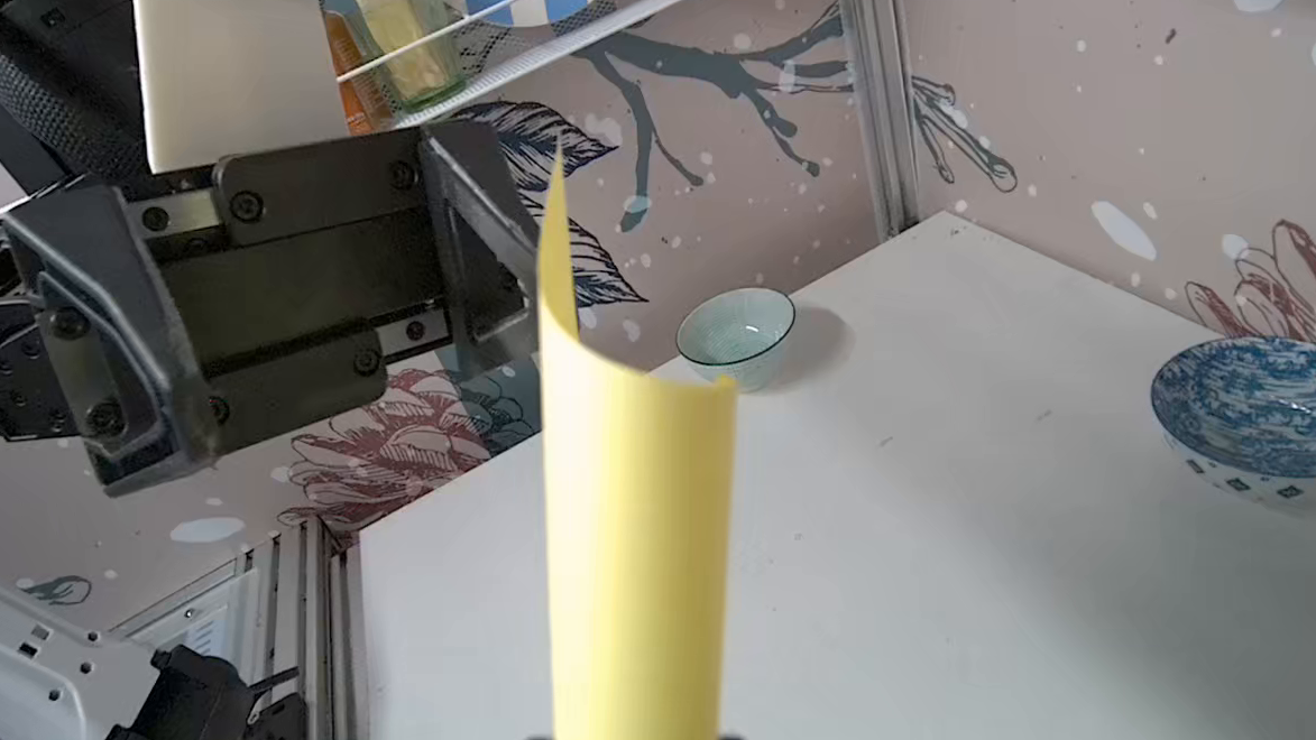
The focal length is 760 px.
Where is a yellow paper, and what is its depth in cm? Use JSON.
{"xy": [634, 432], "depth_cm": 6.7}
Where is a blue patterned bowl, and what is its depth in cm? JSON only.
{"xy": [1277, 414], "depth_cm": 49.3}
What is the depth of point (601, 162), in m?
0.77
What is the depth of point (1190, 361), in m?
0.51
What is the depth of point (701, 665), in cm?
7.4
